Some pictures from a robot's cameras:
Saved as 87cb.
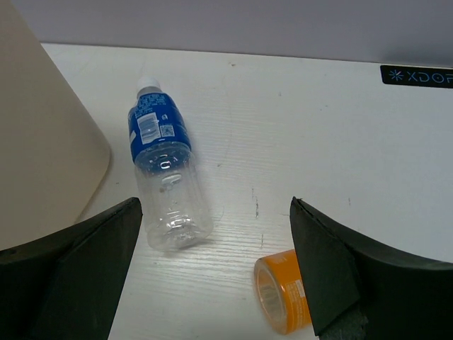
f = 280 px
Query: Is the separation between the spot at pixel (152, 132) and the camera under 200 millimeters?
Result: No.
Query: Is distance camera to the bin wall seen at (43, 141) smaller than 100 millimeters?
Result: No.
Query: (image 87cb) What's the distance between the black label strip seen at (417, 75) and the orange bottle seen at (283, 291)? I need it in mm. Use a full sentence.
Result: The distance separating the black label strip seen at (417, 75) and the orange bottle seen at (283, 291) is roughly 359 millimeters.
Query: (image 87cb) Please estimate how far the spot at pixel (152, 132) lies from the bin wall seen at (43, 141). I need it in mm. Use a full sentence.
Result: In the real scene, the spot at pixel (152, 132) and the bin wall seen at (43, 141) are separated by 96 millimeters, point to point.
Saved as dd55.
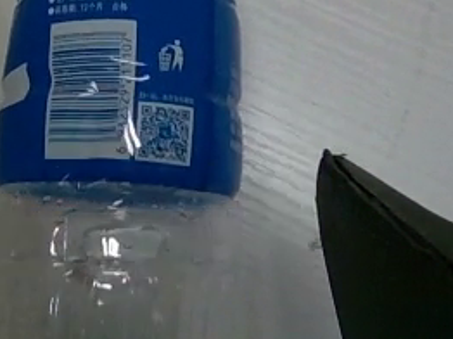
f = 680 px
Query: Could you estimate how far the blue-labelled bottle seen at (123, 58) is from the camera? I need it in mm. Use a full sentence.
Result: In this image, the depth of the blue-labelled bottle seen at (123, 58) is roughly 153 millimeters.
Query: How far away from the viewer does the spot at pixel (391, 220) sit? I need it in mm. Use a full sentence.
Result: The spot at pixel (391, 220) appears at a camera distance of 107 millimeters.
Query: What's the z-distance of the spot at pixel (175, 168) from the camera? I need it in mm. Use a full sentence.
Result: Seen from the camera, the spot at pixel (175, 168) lies at a depth of 154 millimeters.
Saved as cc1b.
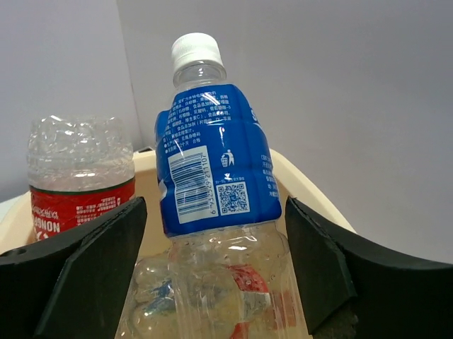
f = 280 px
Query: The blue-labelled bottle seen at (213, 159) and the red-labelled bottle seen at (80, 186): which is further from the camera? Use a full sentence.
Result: Of the pair the blue-labelled bottle seen at (213, 159) and the red-labelled bottle seen at (80, 186), the one farther out is the red-labelled bottle.
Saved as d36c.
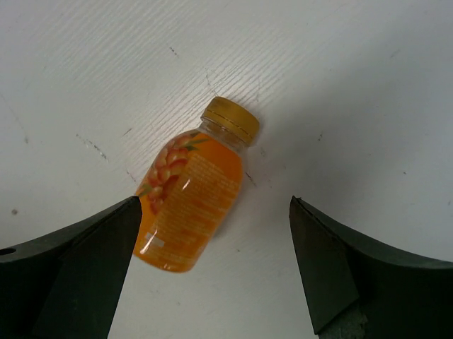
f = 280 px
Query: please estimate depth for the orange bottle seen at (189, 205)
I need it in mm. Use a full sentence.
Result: Judging by eye, the orange bottle seen at (189, 205) is 173 millimeters from the camera.
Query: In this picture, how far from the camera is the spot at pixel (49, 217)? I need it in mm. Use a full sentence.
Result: The z-distance from the camera to the spot at pixel (49, 217) is 262 millimeters.
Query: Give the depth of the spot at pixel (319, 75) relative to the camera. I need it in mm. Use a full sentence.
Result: From the viewpoint of this photo, the spot at pixel (319, 75) is 208 millimeters away.
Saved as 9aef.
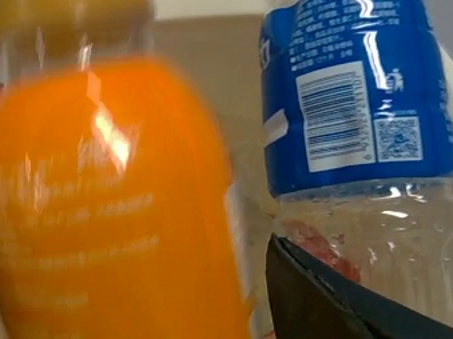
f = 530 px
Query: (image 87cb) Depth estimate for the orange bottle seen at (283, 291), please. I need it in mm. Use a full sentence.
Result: Relative to the camera, the orange bottle seen at (283, 291) sits at a depth of 213 millimeters.
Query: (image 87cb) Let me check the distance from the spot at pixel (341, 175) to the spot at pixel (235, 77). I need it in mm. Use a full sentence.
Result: As the crow flies, the spot at pixel (341, 175) to the spot at pixel (235, 77) is 195 millimeters.
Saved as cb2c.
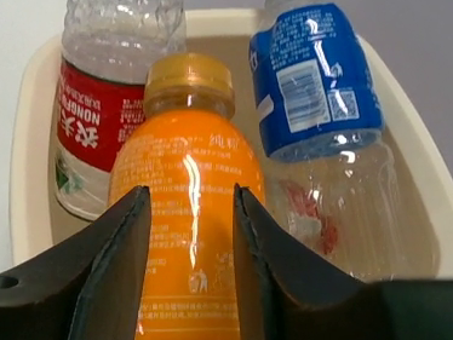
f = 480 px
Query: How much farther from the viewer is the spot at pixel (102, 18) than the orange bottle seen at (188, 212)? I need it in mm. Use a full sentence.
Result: From the viewpoint, the spot at pixel (102, 18) is farther than the orange bottle seen at (188, 212) by approximately 47 millimeters.
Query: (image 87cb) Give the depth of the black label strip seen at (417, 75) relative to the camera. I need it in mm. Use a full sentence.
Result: The black label strip seen at (417, 75) sits 381 millimeters from the camera.
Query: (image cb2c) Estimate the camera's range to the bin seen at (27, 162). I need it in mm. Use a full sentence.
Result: Along the camera's viewing axis, the bin seen at (27, 162) is 205 millimeters out.
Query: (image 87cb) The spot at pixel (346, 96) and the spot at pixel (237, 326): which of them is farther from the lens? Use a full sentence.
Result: Checking the spot at pixel (346, 96) against the spot at pixel (237, 326), the farther from the camera turns out to be the spot at pixel (346, 96).
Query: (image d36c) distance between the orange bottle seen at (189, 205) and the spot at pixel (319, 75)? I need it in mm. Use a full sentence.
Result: In the real scene, the orange bottle seen at (189, 205) and the spot at pixel (319, 75) are separated by 136 millimeters, point to point.
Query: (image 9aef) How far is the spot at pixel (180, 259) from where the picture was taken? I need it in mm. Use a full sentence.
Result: The distance from the camera to the spot at pixel (180, 259) is 115 millimeters.
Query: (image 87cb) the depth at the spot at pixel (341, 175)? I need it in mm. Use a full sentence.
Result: Along the camera's viewing axis, the spot at pixel (341, 175) is 326 millimeters out.
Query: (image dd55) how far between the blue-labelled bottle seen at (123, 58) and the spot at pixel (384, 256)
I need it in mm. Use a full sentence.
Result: The estimated distance from the spot at pixel (384, 256) to the blue-labelled bottle seen at (123, 58) is 76 millimeters.
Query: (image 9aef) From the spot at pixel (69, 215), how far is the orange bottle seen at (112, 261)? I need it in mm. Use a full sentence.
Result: A straight line from the spot at pixel (69, 215) to the orange bottle seen at (112, 261) would be 14 millimeters long.
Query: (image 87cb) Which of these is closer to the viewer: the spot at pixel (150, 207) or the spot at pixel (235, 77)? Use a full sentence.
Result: The spot at pixel (150, 207) and the spot at pixel (235, 77) differ in depth, and the closer of them is the spot at pixel (150, 207).
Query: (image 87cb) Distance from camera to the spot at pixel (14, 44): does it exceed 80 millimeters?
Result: Yes.
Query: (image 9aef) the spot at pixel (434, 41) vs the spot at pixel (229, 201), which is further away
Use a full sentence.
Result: Checking the spot at pixel (434, 41) against the spot at pixel (229, 201), the farther from the camera turns out to be the spot at pixel (434, 41).
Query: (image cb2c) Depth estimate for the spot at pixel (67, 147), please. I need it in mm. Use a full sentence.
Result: In camera coordinates, the spot at pixel (67, 147) has a depth of 224 millimeters.
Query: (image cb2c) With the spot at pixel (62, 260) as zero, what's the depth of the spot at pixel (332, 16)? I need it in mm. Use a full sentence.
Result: The depth offset of the spot at pixel (332, 16) relative to the spot at pixel (62, 260) is 148 millimeters.
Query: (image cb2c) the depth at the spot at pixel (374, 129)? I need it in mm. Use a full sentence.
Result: The spot at pixel (374, 129) has a depth from the camera of 225 millimeters.
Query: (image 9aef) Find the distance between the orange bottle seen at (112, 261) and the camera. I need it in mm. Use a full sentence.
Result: The orange bottle seen at (112, 261) appears at a camera distance of 109 millimeters.
